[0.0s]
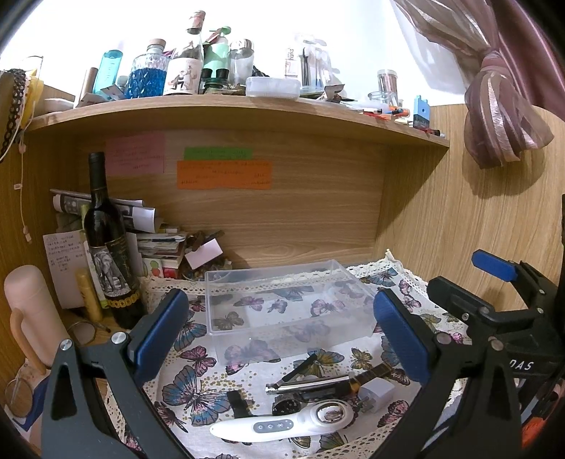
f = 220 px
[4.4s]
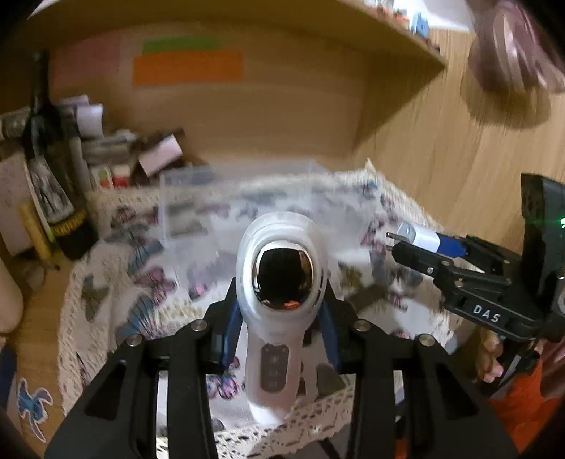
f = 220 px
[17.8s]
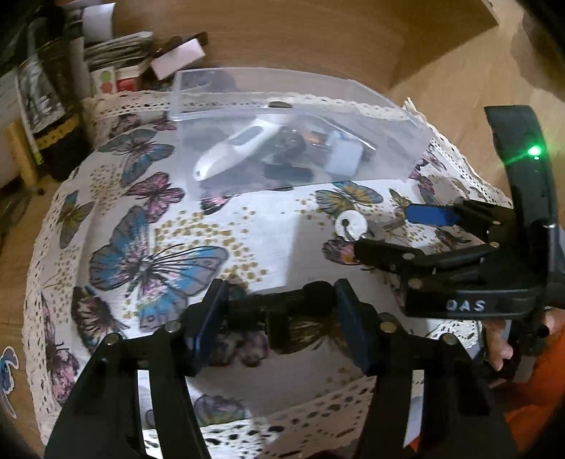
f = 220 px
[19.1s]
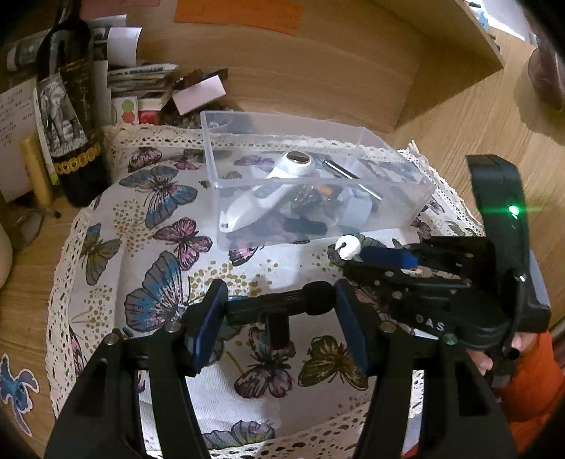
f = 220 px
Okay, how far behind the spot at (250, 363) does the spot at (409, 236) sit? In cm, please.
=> ~13.9 centimeters.
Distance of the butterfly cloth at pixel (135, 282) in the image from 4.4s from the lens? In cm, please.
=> ~20.8 centimeters.
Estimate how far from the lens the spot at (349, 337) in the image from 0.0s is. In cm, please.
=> ~31.3 centimeters.
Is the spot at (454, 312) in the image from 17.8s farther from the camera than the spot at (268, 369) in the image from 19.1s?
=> No.
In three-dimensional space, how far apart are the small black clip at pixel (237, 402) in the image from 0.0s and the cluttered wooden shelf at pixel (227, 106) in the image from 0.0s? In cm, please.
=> ~35.1 centimeters.
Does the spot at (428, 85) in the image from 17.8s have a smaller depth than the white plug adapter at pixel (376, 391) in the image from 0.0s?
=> No.
